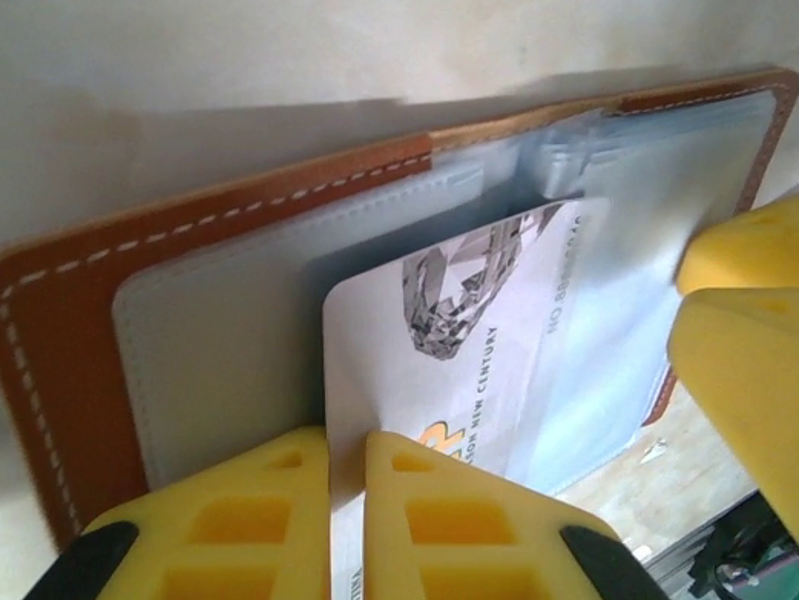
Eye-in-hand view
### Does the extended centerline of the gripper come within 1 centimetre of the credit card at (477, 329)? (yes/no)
No

